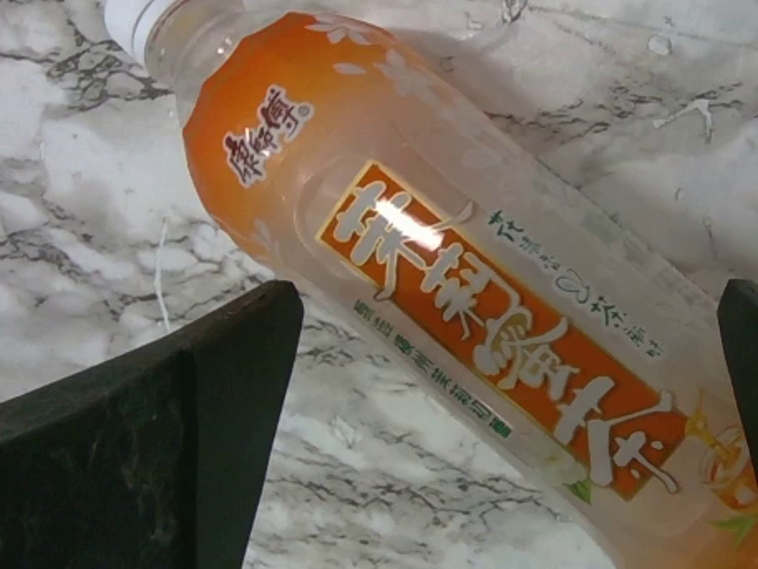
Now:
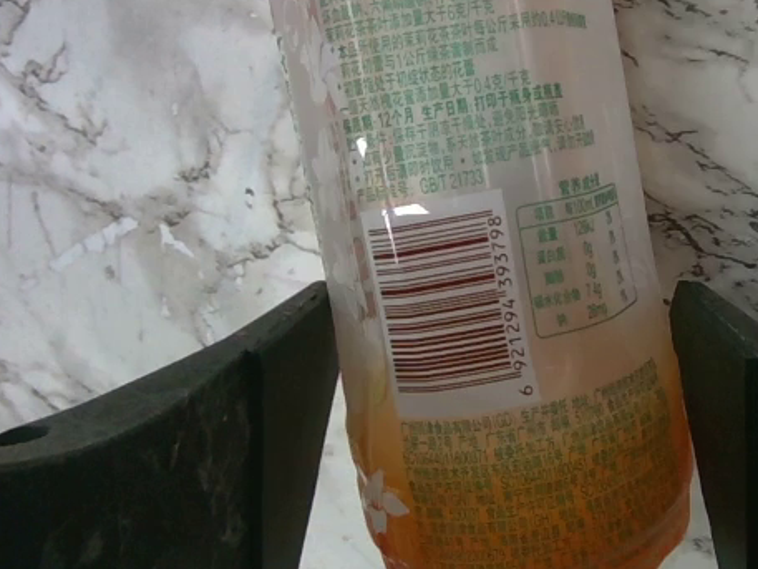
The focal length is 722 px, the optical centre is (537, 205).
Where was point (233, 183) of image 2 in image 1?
hidden
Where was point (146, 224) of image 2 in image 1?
hidden
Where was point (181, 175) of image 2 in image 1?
hidden
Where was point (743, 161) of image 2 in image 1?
[443, 449]
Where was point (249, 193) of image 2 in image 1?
hidden
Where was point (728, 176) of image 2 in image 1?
[437, 459]
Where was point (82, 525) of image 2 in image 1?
on the gripper
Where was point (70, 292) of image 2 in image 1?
out of view
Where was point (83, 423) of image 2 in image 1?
on the gripper
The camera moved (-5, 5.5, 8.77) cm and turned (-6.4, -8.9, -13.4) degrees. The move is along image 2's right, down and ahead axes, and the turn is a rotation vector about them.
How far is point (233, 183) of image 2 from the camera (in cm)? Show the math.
In image 1: hidden, so can't triangulate
Depth by eye ≈ 22.0 cm
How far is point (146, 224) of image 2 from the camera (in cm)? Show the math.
In image 1: hidden, so can't triangulate
Depth by eye ≈ 24.4 cm
